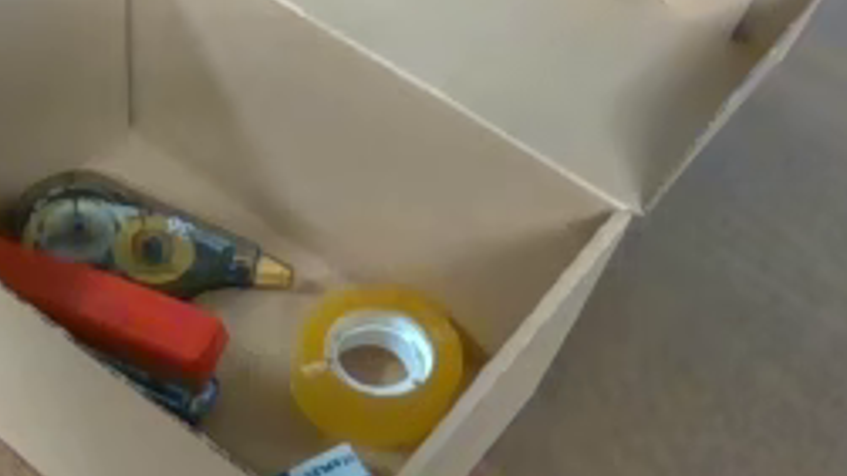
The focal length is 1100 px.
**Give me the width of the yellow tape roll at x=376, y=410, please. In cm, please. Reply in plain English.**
5.5 cm or so.

